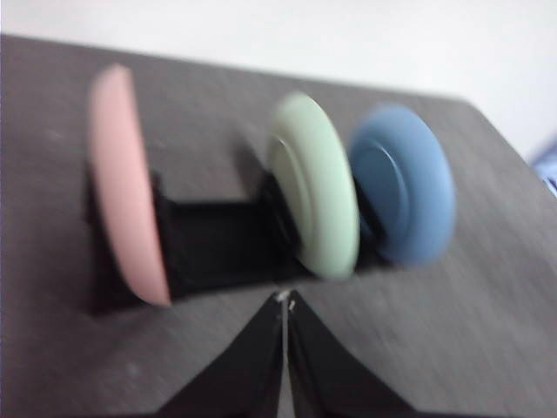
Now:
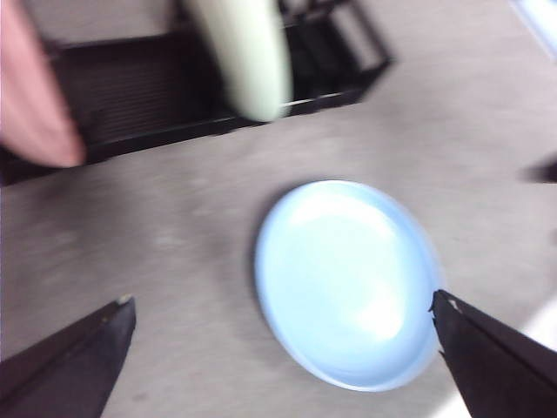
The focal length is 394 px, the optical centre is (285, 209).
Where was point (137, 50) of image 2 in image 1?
[226, 211]
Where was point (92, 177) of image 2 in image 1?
[171, 314]
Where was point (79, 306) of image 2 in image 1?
out of view
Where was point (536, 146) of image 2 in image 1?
out of view
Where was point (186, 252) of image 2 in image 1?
hidden
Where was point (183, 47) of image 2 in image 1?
[263, 212]
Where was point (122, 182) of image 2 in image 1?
[195, 323]
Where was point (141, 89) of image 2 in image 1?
[224, 242]
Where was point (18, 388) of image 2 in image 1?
on the gripper
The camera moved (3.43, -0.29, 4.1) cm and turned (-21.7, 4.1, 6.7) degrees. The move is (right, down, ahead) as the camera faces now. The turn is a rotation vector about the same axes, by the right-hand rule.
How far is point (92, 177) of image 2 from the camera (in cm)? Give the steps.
Match in image 1: (171, 314)
Lens distortion: small
Without the rotation = (171, 314) rotated by (21.7, -4.1, -6.7) degrees = (148, 177)
Disparity in x = 148 - 92 = 56 px
Pixels from centre = 148 - 285 = -137 px
Depth = (focal length * move right - pixels from centre * move ahead) / disparity = (394 * 3.43 - (-137) * 4.1) / 56 = (1351.42 - (-561.7)) / 56 = 1913.12 / 56 = 34.2 cm
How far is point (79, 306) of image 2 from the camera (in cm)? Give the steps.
Match in image 1: out of view, so can't triangulate
Depth by eye ~ 30.8 cm
